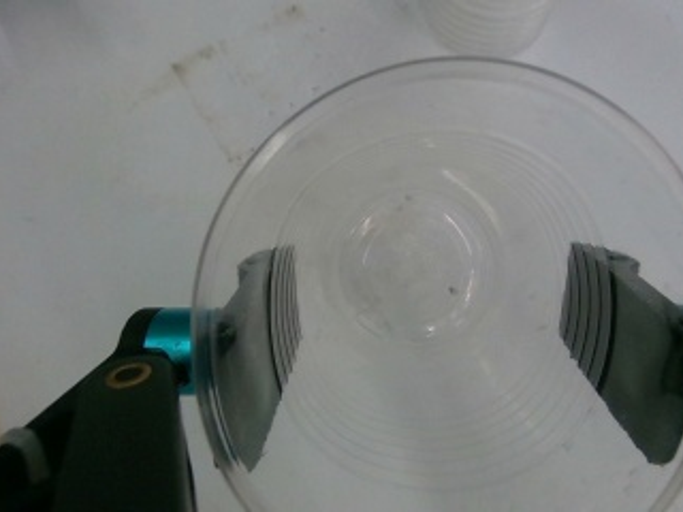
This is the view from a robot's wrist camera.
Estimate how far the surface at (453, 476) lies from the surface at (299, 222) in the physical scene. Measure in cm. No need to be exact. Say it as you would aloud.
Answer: Nine centimetres.
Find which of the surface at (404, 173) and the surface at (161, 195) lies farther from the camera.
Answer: The surface at (161, 195).
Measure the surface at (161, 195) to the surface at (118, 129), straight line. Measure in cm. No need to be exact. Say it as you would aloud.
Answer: Four centimetres.
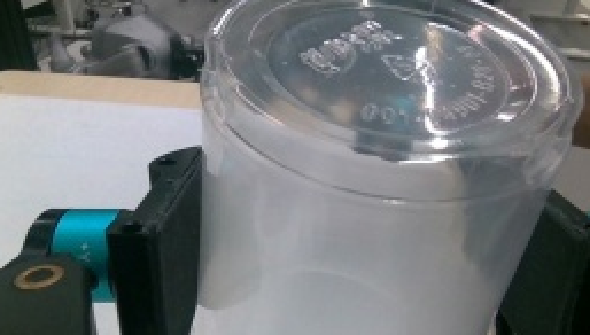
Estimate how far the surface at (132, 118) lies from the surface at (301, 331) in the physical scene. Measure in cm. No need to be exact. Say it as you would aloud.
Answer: Fifty-one centimetres.
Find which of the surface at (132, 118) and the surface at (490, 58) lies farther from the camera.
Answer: The surface at (132, 118).
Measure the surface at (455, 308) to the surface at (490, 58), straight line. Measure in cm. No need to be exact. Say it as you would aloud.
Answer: Four centimetres.
